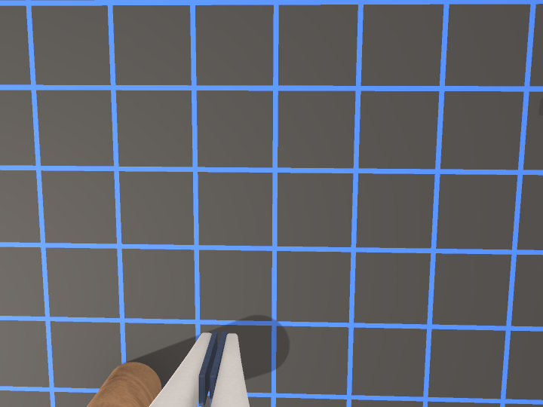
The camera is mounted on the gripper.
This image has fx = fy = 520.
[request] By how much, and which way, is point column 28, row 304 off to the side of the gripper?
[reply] left: 0.110m
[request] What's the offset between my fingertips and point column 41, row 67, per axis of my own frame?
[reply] left: 0.096m; up: 0.082m; forward: 0.123m
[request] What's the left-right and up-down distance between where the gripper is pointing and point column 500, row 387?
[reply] right: 0.125m; down: 0.073m
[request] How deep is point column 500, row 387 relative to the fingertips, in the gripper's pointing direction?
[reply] 0.116m
